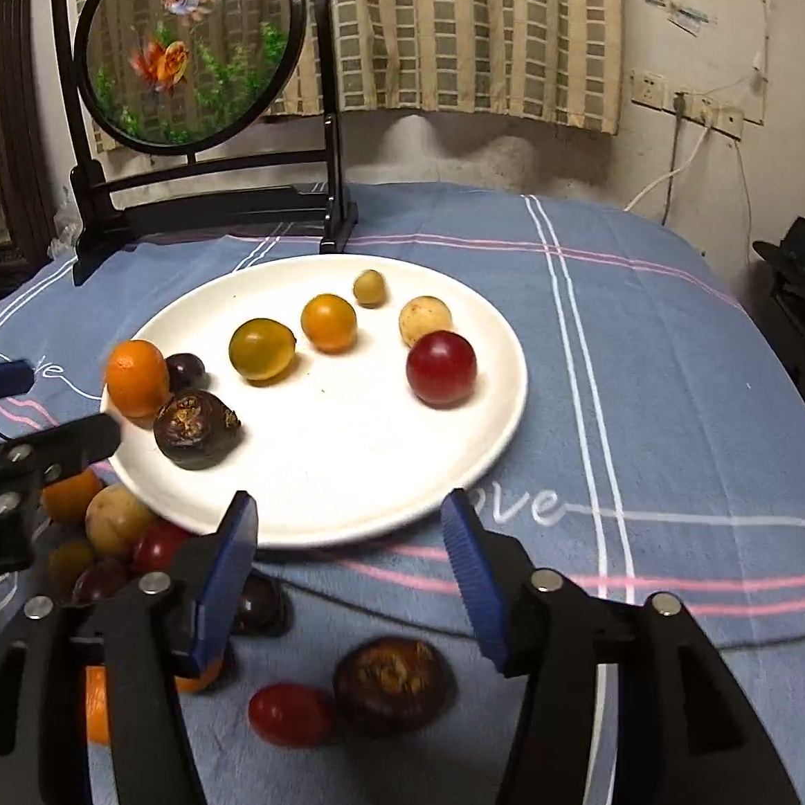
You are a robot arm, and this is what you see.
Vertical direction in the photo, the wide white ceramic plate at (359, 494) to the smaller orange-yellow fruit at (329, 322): up.
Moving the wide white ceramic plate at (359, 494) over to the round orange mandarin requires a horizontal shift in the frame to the left.
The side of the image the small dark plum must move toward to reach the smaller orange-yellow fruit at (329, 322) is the right.
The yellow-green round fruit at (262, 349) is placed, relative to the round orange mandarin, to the right in this shot.
